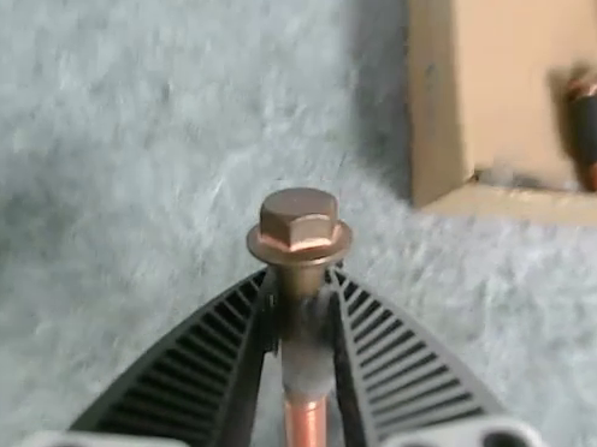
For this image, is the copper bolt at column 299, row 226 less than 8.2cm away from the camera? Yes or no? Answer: no
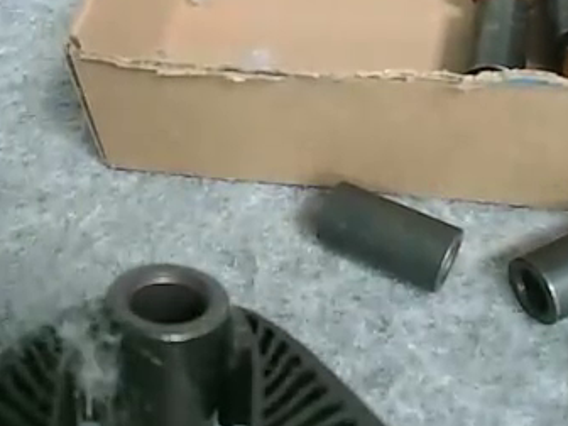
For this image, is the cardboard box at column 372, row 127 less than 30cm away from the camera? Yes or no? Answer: yes
